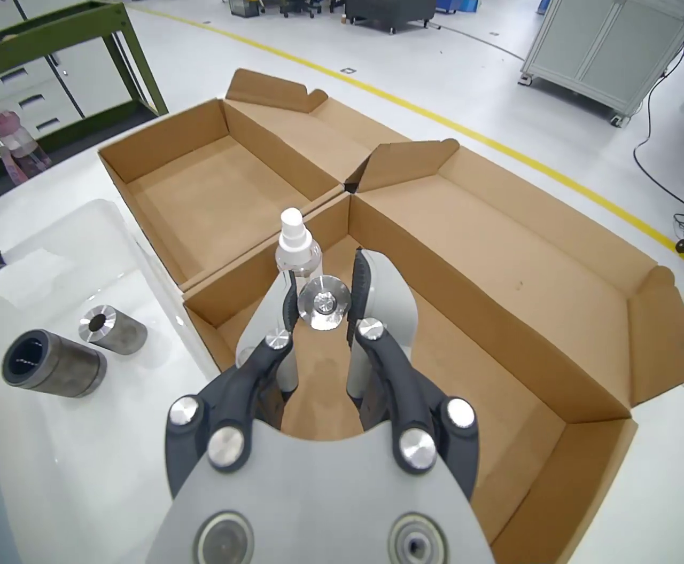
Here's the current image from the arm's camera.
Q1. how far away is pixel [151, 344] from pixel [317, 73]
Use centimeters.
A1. ~257.8 centimeters

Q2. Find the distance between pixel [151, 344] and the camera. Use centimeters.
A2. About 28.1 centimeters from the camera.

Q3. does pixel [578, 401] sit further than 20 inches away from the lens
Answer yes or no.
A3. no

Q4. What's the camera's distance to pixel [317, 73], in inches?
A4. It's 83.6 inches away.

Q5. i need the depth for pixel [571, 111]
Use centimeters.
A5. 190.4 centimeters, roughly.

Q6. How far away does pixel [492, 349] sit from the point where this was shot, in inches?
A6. It's roughly 10.1 inches from the lens.

